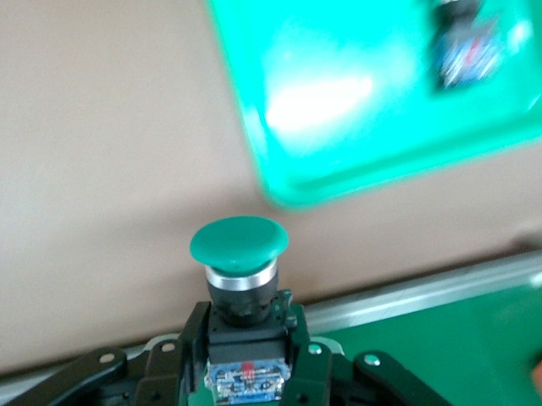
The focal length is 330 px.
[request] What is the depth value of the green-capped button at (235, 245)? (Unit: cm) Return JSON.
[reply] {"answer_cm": 12.9}
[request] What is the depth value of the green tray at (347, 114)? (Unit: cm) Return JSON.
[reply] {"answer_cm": 26.7}
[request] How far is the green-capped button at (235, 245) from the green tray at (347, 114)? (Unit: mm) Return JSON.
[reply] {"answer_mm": 181}
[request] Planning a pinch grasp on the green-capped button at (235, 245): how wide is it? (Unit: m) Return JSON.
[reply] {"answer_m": 0.038}
